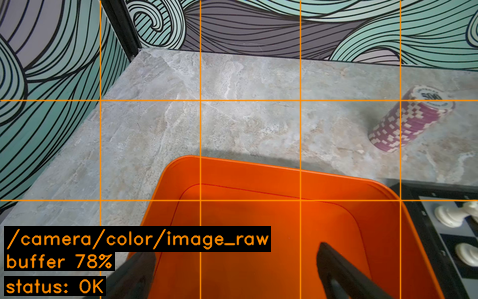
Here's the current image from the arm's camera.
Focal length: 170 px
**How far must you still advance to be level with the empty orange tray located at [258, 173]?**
approximately 2.5in

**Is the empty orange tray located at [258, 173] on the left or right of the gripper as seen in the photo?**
right

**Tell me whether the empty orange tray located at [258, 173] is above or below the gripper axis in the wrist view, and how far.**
up: 0.2in

